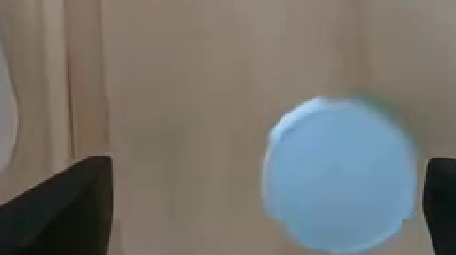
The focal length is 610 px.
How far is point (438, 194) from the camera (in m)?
0.102
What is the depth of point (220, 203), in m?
0.174
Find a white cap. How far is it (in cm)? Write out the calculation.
Location: (340, 162)
Opposite edges: (339, 100), (339, 254)
Size in pixels = 254 - 100 = 154 px
Real size ~ 2.8 cm
Depth = focal length * real size / size in pixels = 610 * 2.8 / 154 = 11.1 cm
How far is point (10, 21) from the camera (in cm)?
18.5
